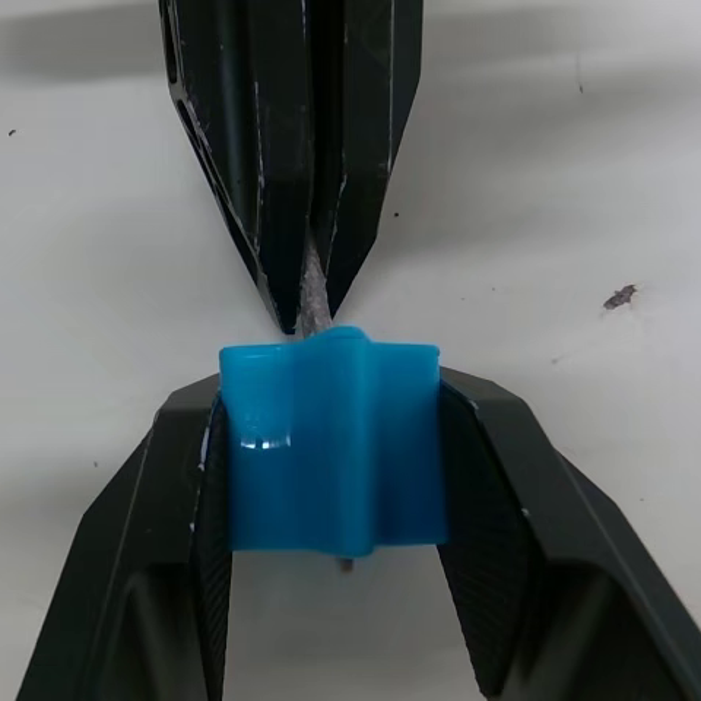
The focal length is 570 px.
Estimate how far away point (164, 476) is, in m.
0.066
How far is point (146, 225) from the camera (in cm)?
10.9
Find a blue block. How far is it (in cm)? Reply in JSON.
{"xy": [333, 441], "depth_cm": 7.5}
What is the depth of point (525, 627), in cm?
6.0
